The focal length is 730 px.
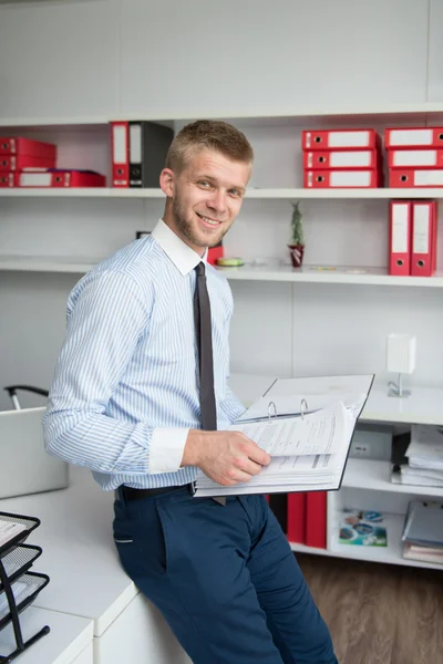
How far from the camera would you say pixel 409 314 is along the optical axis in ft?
10.7

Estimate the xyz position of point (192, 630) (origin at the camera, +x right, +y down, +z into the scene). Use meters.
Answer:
(-0.06, 0.61, 1.49)

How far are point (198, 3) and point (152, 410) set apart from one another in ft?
8.10

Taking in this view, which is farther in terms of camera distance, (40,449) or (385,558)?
(385,558)

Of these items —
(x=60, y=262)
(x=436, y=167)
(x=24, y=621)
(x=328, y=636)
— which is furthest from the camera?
(x=60, y=262)

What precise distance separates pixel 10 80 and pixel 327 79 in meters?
1.63

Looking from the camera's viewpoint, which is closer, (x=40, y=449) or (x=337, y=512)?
(x=40, y=449)

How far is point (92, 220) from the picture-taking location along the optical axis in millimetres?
3652

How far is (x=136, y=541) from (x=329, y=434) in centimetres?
48

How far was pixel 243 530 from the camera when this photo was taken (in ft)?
5.33

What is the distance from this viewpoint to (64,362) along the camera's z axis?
4.64 feet

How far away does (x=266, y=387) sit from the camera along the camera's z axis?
3.17 metres

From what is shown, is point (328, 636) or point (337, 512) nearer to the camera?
point (328, 636)

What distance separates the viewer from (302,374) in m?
3.44

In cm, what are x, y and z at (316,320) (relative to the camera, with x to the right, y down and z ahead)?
(44, -5, 339)

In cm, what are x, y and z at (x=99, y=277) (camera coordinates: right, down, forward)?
(-25, -11, 146)

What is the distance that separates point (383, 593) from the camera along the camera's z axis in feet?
9.46

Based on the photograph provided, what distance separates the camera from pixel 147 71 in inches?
137

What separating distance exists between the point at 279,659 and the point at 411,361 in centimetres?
172

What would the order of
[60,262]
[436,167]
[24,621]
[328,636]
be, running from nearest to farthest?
[24,621] < [328,636] < [436,167] < [60,262]

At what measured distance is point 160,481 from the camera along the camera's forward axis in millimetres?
1553

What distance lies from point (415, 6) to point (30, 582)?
9.06 ft

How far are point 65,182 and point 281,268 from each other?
1.07 metres
